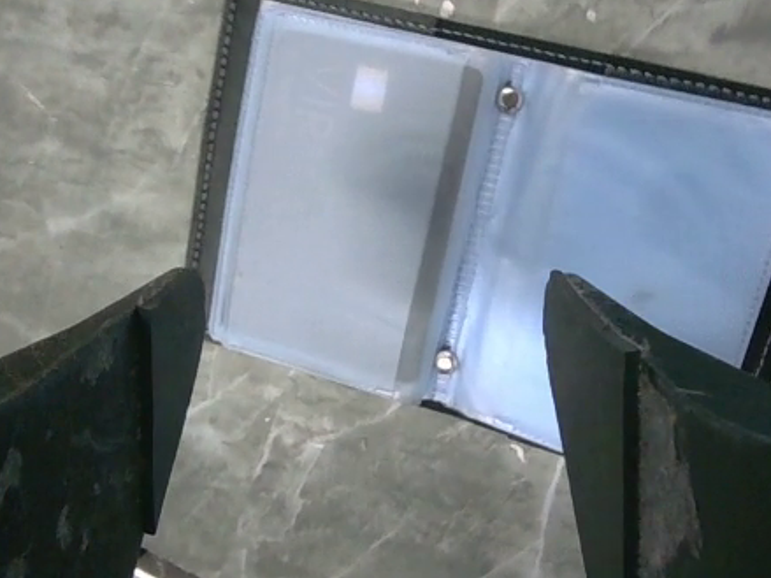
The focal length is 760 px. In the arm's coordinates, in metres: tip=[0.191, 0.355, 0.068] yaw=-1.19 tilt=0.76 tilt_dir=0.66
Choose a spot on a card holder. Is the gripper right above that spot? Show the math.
Card holder: at (441, 158)
Going straight down, the gripper lands at: (433, 242)
Offset right in the picture ≈ 0.002 m
Offset up in the picture ≈ 0.022 m
Picture right, in the arm's axes = (cos(yaw), sin(yaw)) = (cos(-1.19), sin(-1.19)) = (0.372, -0.928)
Picture up, in the arm's axes = (-sin(yaw), cos(yaw)) = (0.928, 0.372)
Move = offset right × picture right + offset up × picture up = 0.002 × (0.372, -0.928) + 0.022 × (0.928, 0.372) = (0.021, 0.006) m
Target = tip + move = (0.191, 0.355) + (0.021, 0.006) = (0.212, 0.361) m
Distance to move = √(0.021² + 0.006²) = 0.022 m
Lined up (within 0.02 m)? 0.022 ≥ 0.02, so no
